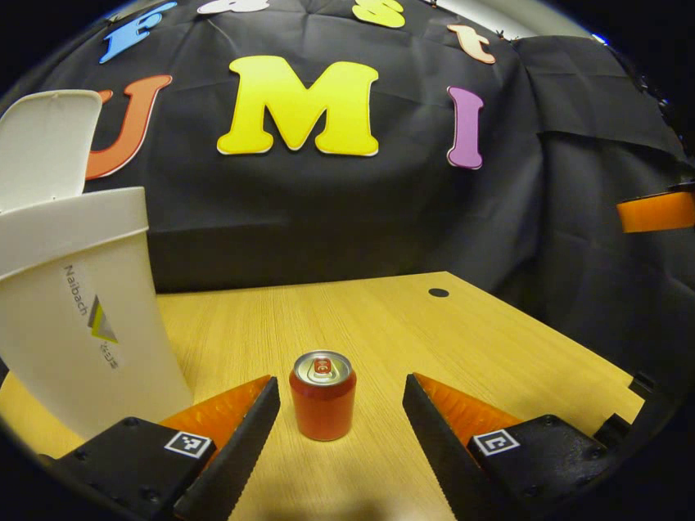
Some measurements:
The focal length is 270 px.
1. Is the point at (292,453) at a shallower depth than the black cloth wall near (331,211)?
Yes
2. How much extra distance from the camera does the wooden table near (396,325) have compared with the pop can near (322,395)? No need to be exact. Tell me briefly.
Close to 266 millimetres.
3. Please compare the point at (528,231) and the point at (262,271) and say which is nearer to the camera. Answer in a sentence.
Pretty sure it's the point at (262,271).
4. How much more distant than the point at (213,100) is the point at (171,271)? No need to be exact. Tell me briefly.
Close to 91 millimetres.
